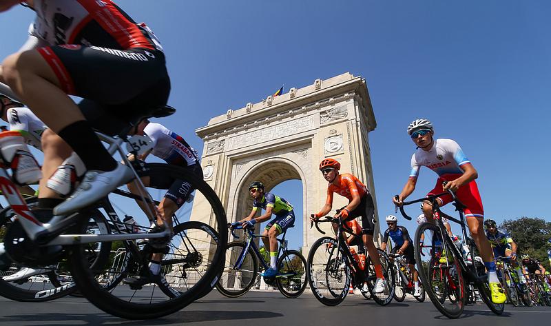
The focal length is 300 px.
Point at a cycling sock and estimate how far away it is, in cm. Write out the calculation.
Location: (87, 146)
Edges: (67, 125), (111, 170)
Apparent size = sqrt((111 - 67)^2 + (170 - 125)^2) = 63 px
Real size ≈ 21.1 cm
Depth = focal length * real size / apparent size = 300 * 21.1 / 63 = 100.5 cm
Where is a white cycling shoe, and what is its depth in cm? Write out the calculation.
Location: (94, 188)
Edges: (54, 213), (129, 167)
Apparent size = sqrt((129 - 54)^2 + (213 - 167)^2) = 88 px
Real size ≈ 29.3 cm
Depth = focal length * real size / apparent size = 300 * 29.3 / 88 = 99.9 cm
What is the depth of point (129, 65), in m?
1.056
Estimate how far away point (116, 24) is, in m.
1.138
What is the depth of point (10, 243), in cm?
101.3
